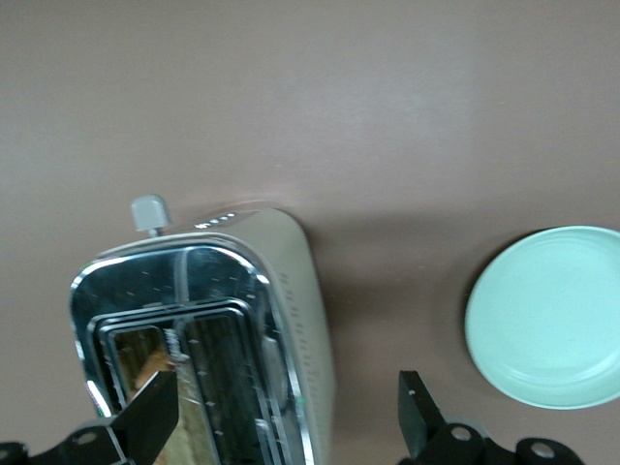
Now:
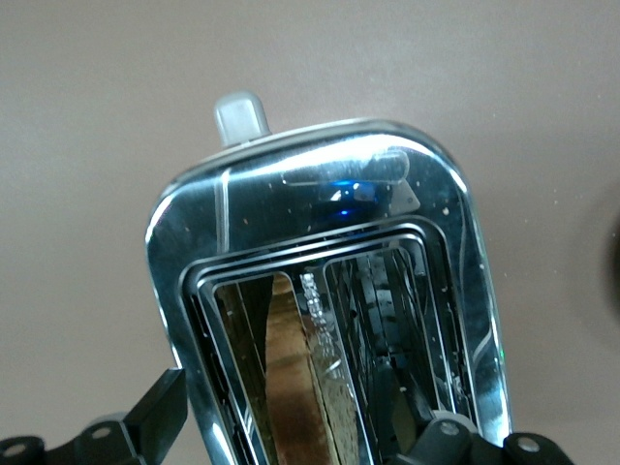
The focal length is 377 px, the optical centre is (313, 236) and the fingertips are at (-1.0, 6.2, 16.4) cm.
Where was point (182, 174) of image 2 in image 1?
[93, 260]
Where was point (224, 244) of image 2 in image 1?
[116, 306]
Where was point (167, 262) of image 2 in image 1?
[82, 315]
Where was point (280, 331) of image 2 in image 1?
[155, 364]
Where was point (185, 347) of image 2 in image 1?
[91, 371]
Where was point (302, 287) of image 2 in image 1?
[166, 336]
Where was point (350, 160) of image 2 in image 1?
[191, 261]
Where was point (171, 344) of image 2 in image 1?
[84, 369]
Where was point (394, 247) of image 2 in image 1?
[224, 315]
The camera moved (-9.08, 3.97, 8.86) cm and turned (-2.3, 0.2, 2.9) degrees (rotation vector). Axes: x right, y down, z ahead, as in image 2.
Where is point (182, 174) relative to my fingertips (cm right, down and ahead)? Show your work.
In image 1: (93, 260)
Lens distortion: small
Without the rotation = (93, 260) rotated by (2.3, -0.2, -2.9) degrees = (93, 256)
Parallax in x = 93 - 182 = -89 px
Pixels from centre = 93 - 313 = -220 px
Depth = (focal length * move right - pixels from centre * move ahead) / parallax = (377 * (-9.08) - (-220) * 8.86) / (-89) = (-3423.16 - (-1949.2)) / (-89) = -1473.96 / (-89) = 16.6 cm
Right of the camera = (x - centre x) * depth / focal length = (182 - 313) * 16.6 / 377 = -5.8 cm
Down from the camera = (y - centre y) * depth / focal length = (174 - 236) * 16.6 / 377 = -2.7 cm
From the fingertips = (right, down, depth) - fingertips = (-5.8, -2.7, 16.6) - (-1.0, 6.2, 16.4) = (-4.8, -8.9, 0.2) cm
Between the fingers? no
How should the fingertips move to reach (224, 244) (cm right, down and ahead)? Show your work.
In image 1: (116, 306)
Lens distortion: small
Without the rotation = (116, 306) rotated by (2.3, -0.2, -2.9) degrees = (119, 300)
Parallax in x = 119 - 224 = -105 px
Pixels from centre = 119 - 313 = -194 px
Depth = (focal length * move right - pixels from centre * move ahead) / parallax = (377 * (-9.08) - (-194) * 8.86) / (-105) = (-3423.16 - (-1718.84)) / (-105) = -1704.32 / (-105) = 16.2 cm
Right of the camera = (x - centre x) * depth / focal length = (224 - 313) * 16.2 / 377 = -3.8 cm
Down from the camera = (y - centre y) * depth / focal length = (244 - 236) * 16.2 / 377 = 0.3 cm
From the fingertips = (right, down, depth) - fingertips = (-3.8, 0.3, 16.2) - (-1.0, 6.2, 16.4) = (-2.8, -5.9, -0.2) cm
Between the fingers? no
